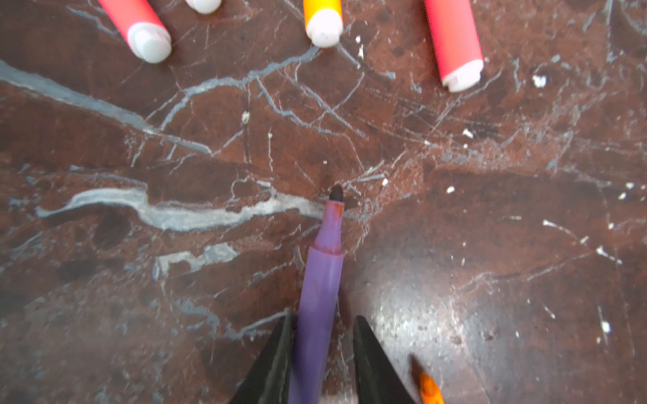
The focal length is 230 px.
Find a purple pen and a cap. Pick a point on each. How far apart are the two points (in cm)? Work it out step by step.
Purple pen: at (322, 278), depth ≈ 8.9 cm
Cap: at (324, 28), depth ≈ 9.2 cm
Difference across the image ≈ 9.4 cm
Depth difference = 9.2 − 8.9 = 0.3 cm
Distance = √(difference across the image² + depth difference²) = √(9.4² + 0.3²) = 9.4 cm
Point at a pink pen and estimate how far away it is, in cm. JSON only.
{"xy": [133, 17], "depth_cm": 8.8}
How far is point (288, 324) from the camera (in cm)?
9.0
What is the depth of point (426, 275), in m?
0.105
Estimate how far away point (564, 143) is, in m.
0.107
